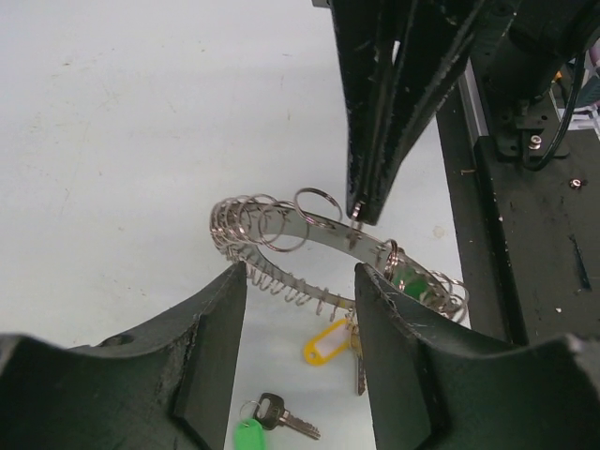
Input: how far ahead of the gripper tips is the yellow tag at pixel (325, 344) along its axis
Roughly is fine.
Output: approx. 4 cm
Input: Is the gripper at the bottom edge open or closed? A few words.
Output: It is open
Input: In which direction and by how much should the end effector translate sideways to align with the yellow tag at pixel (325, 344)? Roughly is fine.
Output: right by 2 cm
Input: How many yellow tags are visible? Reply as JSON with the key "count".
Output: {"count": 1}
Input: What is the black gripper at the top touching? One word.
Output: Rack
